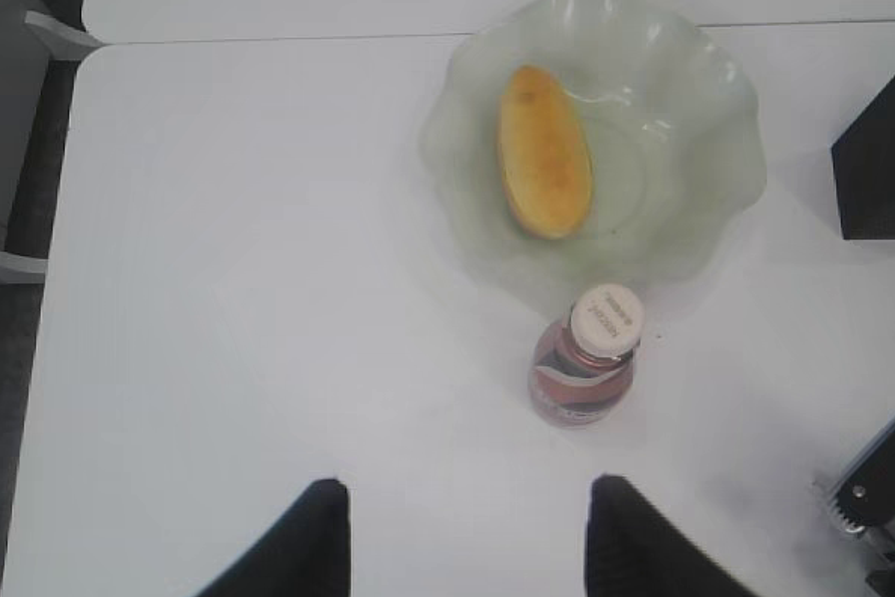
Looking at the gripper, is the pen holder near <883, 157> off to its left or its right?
Right.
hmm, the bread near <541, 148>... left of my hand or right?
Right.
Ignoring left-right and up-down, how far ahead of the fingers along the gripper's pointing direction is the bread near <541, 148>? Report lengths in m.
~0.376 metres.
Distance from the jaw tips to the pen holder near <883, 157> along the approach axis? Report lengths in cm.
~36.7 centimetres.
